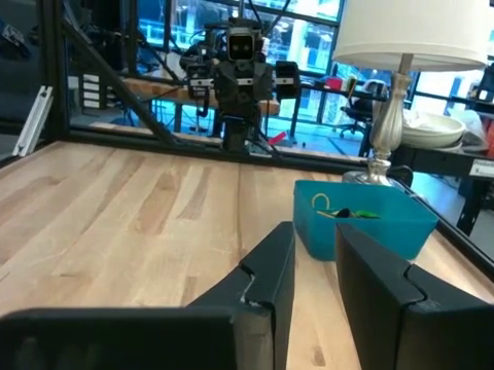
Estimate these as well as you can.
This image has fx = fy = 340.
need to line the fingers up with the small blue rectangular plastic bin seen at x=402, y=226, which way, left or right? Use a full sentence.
Compared with the jaws, the small blue rectangular plastic bin seen at x=402, y=226 is off to the right.

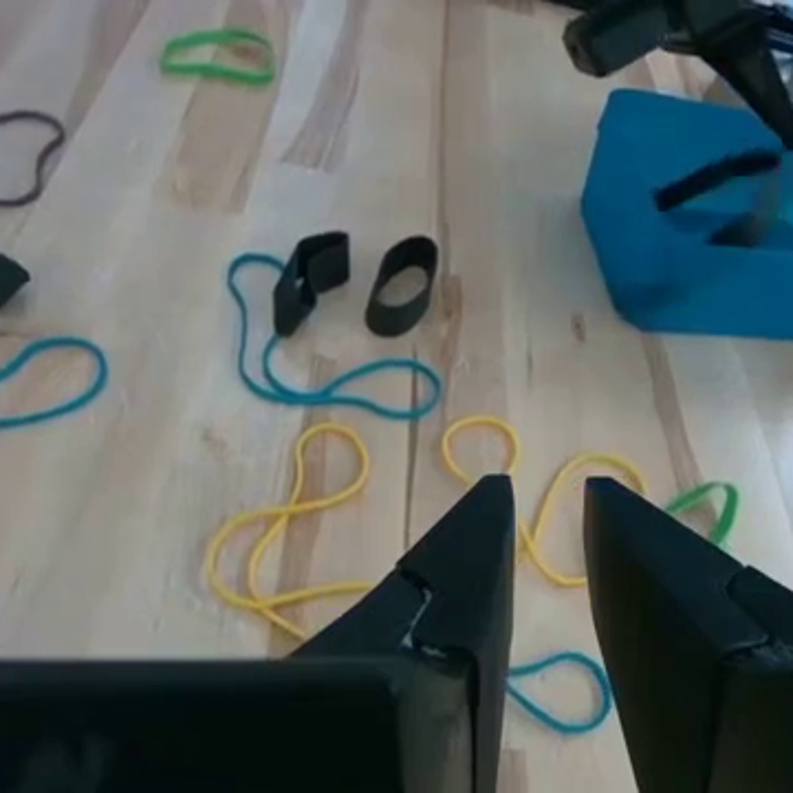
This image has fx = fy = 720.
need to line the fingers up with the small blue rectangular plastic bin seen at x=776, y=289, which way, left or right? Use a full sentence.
Compared with the jaws, the small blue rectangular plastic bin seen at x=776, y=289 is off to the right.

